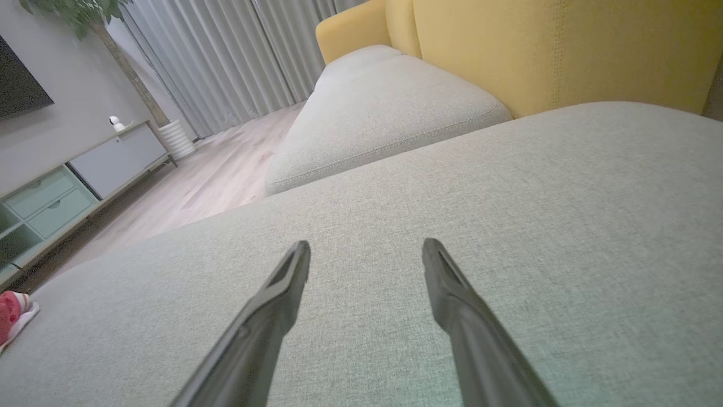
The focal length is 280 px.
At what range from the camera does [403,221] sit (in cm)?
25.7

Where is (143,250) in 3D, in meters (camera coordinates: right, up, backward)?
(-0.331, -0.037, -0.416)

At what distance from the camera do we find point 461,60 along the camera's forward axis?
79.9 centimetres

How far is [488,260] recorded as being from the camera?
198 millimetres

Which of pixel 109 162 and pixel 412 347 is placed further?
pixel 109 162

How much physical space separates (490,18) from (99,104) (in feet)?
10.634

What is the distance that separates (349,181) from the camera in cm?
37.3

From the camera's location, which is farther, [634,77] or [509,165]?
[634,77]

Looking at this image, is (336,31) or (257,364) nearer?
(257,364)

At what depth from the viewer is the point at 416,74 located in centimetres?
83.6

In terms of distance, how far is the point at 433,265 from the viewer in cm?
9.3

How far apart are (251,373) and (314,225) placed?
0.788ft

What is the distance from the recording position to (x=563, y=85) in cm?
45.5

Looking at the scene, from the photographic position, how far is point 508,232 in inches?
8.33

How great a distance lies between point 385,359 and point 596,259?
0.486 ft

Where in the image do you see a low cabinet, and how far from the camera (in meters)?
(62, 193), 1.722 meters

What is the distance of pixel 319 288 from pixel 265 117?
145.44 inches

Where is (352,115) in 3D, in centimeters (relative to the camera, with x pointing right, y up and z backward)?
(-2.3, 27.1, -67.8)
